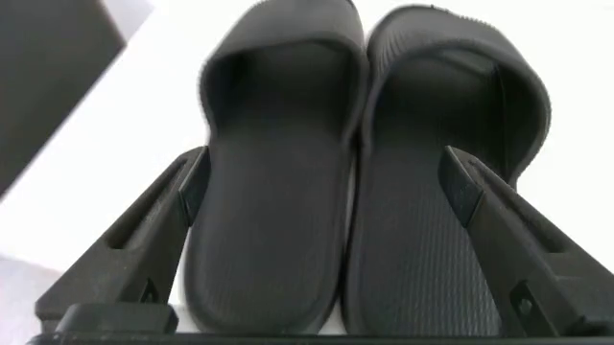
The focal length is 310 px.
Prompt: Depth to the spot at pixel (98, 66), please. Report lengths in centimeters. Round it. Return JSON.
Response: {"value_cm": 49}

